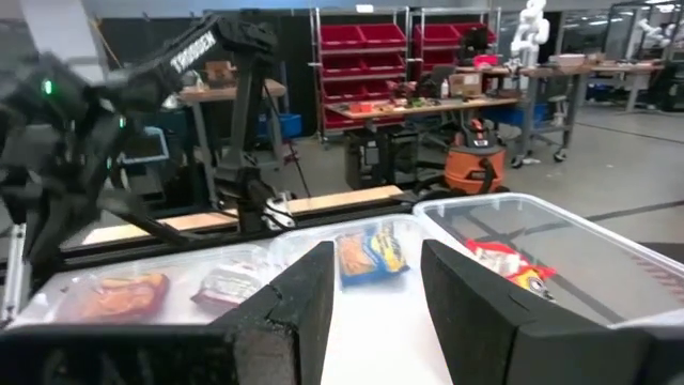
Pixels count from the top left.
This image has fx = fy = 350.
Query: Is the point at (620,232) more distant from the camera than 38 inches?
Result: yes
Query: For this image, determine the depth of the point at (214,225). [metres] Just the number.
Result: 0.730
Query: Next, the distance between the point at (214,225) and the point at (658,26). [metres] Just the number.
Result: 6.076
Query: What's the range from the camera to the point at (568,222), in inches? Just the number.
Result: 16.2
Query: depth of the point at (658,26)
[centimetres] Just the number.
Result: 439.7
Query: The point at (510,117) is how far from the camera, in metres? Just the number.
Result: 3.431
